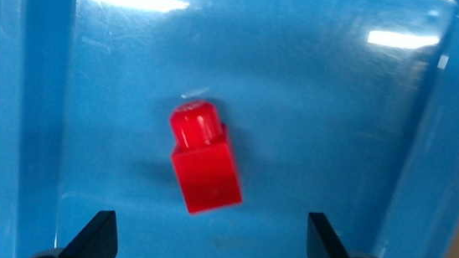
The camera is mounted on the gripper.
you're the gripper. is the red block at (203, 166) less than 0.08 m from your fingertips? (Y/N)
Y
